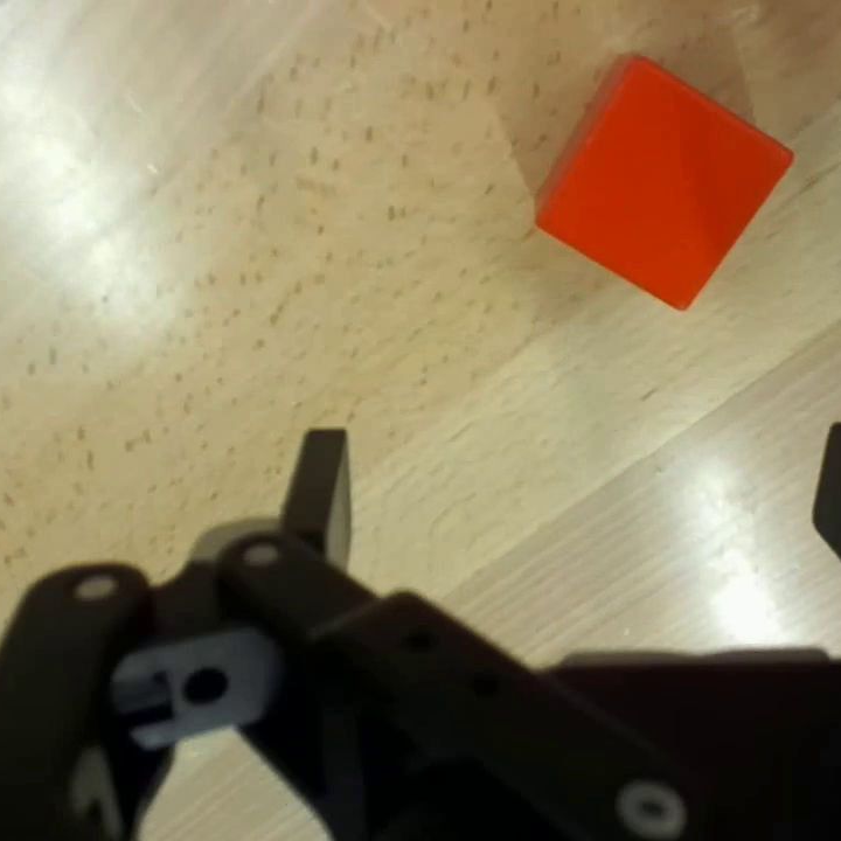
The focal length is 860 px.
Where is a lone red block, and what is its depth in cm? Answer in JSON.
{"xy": [666, 181], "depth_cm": 16.6}
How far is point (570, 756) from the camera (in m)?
0.071
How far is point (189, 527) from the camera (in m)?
0.242
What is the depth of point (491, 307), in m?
0.210
